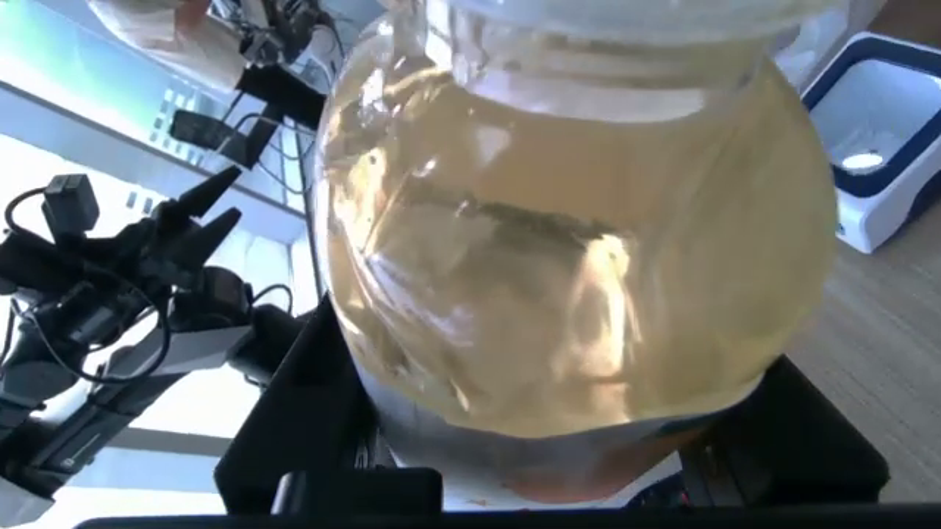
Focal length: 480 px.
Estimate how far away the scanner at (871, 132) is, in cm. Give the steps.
Actual span: about 14.9 cm
Edge pixels: (871, 33), (871, 252)
Span in pixels = 252 - 33 = 219 px
Depth = focal length * actual span / span in pixels = 480 * 14.9 / 219 = 32.7 cm
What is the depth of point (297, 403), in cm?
7.9
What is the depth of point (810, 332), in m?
0.346
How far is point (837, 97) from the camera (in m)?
0.333
